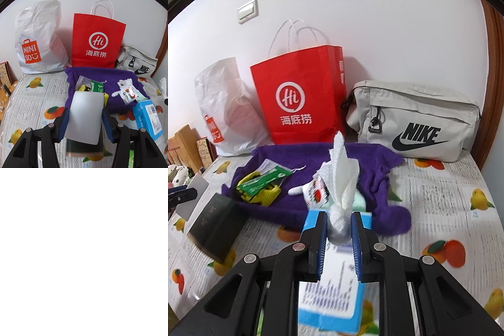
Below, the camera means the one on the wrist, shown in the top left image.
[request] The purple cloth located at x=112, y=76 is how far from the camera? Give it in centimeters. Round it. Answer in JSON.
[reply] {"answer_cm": 38}
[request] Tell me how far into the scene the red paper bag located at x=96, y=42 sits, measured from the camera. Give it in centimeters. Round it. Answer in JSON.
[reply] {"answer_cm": 31}
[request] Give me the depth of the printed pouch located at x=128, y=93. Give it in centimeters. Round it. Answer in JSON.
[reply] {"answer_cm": 27}
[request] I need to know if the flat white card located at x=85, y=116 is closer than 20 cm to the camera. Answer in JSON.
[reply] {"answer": true}
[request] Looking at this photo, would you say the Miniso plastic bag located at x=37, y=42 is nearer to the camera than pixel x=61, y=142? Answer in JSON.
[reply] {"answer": false}
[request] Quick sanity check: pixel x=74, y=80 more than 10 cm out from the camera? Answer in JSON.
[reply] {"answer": true}
